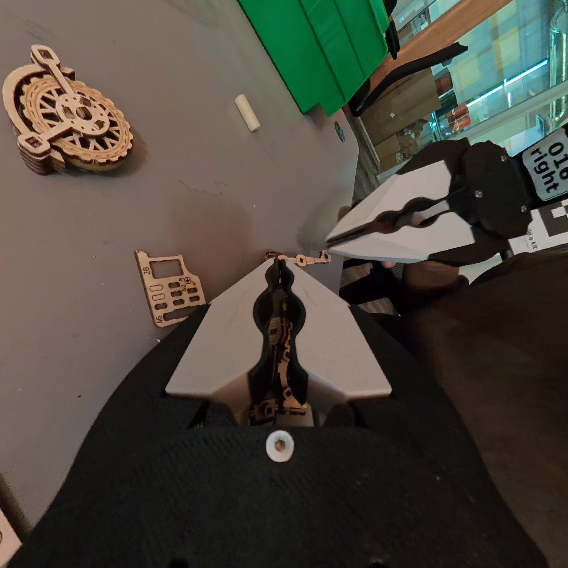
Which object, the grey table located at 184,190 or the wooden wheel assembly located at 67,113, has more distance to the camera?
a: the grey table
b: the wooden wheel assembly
a
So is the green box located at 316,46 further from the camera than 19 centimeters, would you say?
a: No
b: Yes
b
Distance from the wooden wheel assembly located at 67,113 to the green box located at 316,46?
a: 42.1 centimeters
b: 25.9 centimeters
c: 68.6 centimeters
b
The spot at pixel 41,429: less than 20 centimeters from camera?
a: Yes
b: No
a
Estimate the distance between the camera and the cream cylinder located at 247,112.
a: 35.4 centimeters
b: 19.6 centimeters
b
